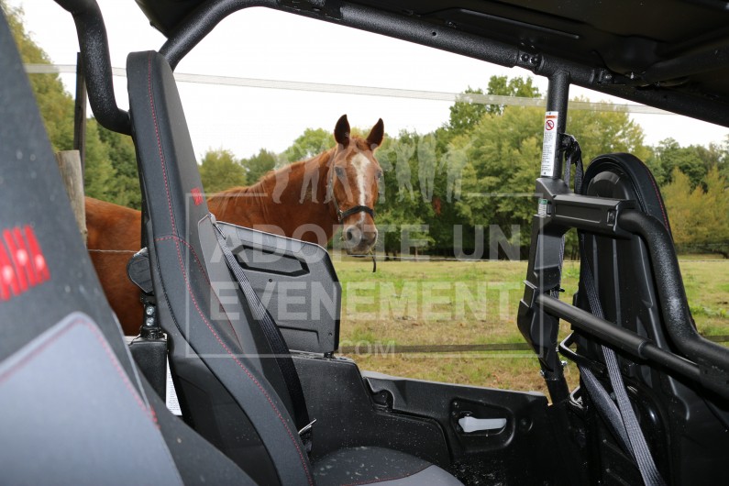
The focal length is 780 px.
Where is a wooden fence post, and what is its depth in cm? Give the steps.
Position in the image: (73, 185)
Edges: (66, 150), (85, 243)
Size in the image = sqrt((85 - 66)**2 + (243 - 150)**2) = 95 px
Actual size ~ 42.6 cm
Distance from the camera = focal length * actual size / size in the image = 780 * 42.6 / 95 = 349.8 cm
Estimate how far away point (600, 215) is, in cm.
224.0
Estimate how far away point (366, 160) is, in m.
3.909
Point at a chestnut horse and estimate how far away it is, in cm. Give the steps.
Position in the image: (257, 208)
Edges: (94, 263), (381, 172)
Size in the image = sqrt((381 - 94)**2 + (263 - 172)**2) = 301 px
Actual size ~ 154.2 cm
Distance from the camera = focal length * actual size / size in the image = 780 * 154.2 / 301 = 399.6 cm
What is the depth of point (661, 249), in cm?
210.6
